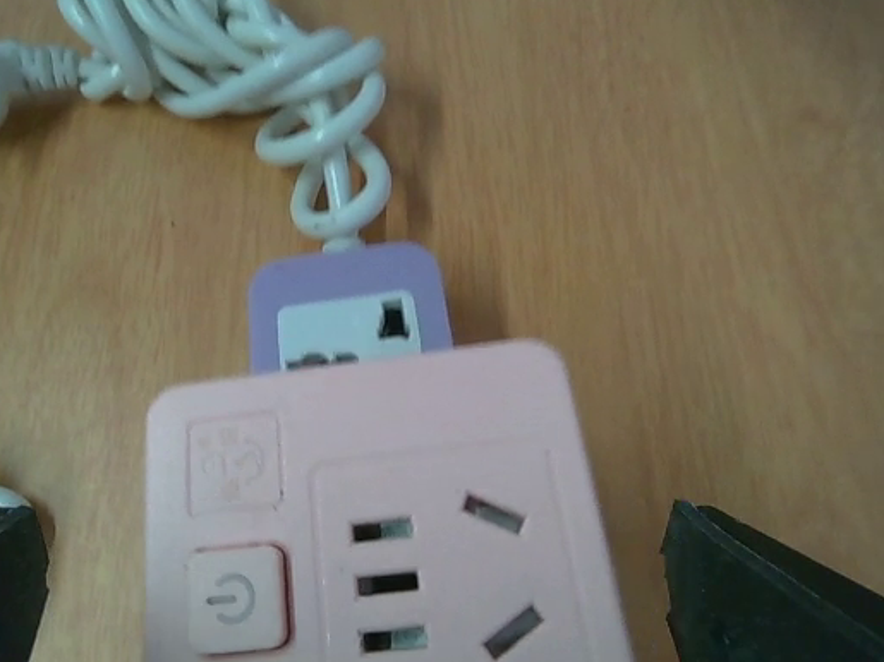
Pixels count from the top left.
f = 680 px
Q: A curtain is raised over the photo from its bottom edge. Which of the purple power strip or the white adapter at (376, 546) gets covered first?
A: The white adapter
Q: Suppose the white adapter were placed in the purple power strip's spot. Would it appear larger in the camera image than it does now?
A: No
